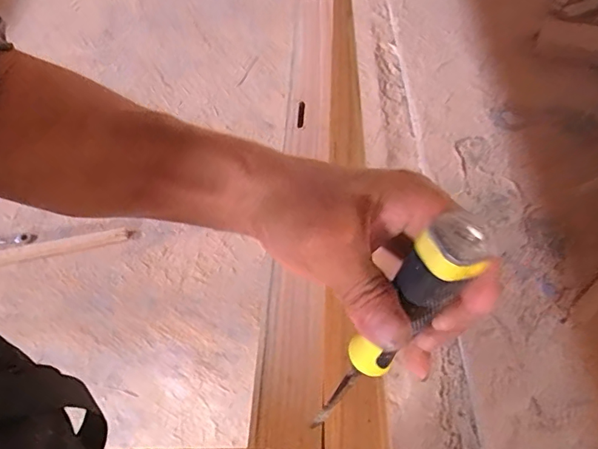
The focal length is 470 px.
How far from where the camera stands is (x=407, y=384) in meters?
0.875

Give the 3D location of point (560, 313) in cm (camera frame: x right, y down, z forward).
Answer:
(49.3, 16.8, 89.0)

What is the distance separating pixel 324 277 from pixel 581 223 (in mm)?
925

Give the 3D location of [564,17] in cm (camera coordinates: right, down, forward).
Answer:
(80.9, -63.2, 143.7)

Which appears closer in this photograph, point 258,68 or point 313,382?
point 313,382

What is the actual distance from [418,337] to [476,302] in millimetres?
43

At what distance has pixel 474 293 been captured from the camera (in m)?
0.223

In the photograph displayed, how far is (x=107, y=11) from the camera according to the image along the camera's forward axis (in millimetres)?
1816

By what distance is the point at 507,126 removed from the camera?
119.8cm

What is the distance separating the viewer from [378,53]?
4.993 ft

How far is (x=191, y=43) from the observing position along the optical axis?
5.420ft

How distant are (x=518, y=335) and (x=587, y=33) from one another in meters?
0.974

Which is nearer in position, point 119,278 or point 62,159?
point 62,159

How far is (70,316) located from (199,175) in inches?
36.49

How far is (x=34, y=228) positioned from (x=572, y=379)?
122.9 centimetres

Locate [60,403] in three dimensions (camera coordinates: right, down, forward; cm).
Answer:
(-17.8, 13.3, 35.2)

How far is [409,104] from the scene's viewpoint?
1.331 meters

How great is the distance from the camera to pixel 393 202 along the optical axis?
0.226 m

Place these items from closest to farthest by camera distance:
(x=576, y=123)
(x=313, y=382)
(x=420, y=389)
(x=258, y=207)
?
(x=258, y=207) < (x=313, y=382) < (x=420, y=389) < (x=576, y=123)

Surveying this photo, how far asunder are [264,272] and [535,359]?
0.566 metres

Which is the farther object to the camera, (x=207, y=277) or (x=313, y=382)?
(x=207, y=277)

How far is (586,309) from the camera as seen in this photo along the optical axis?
88.7cm

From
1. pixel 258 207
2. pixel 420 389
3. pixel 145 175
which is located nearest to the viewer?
pixel 258 207
